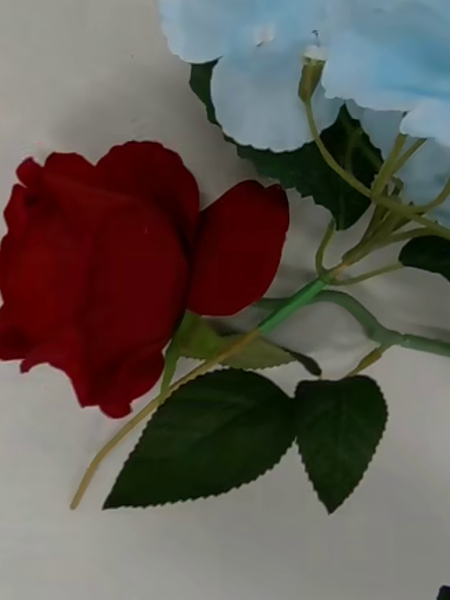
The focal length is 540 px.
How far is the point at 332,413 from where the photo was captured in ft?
0.601

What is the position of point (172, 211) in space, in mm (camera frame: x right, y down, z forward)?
(-17, -28, 174)

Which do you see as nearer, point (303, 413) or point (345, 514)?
point (303, 413)

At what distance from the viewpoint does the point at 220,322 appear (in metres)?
0.216

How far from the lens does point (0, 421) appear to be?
0.239 metres

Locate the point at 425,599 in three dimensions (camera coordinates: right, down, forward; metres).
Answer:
(0.104, 0.155, 0.273)

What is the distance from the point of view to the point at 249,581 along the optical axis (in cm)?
27.3

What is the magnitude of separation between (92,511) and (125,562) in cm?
3.7

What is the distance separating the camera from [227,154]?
0.193m

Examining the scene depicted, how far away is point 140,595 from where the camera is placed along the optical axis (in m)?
0.280

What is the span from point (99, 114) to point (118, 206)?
0.172 ft

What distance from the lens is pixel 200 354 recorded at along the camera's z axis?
0.691 ft

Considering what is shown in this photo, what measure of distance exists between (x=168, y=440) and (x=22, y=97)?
0.128 m

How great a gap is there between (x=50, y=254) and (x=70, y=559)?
19.5 cm

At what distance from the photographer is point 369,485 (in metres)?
0.247

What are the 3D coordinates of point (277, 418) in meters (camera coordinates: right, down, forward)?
(0.018, 0.040, 0.183)

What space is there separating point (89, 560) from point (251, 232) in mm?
204

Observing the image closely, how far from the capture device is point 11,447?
244 millimetres

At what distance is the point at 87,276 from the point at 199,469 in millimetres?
71

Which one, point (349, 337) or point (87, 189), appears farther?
point (349, 337)

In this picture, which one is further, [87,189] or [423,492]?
[423,492]
